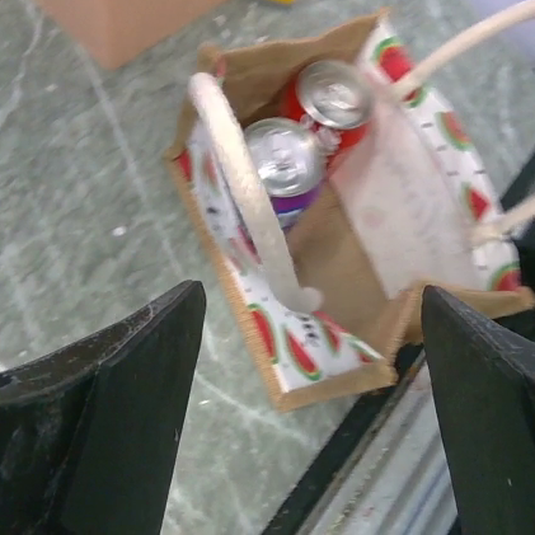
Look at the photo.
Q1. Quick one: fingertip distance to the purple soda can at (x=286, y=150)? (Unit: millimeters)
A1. about 176 mm

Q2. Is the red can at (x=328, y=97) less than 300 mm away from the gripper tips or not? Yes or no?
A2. yes

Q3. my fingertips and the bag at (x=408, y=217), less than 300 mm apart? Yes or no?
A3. yes

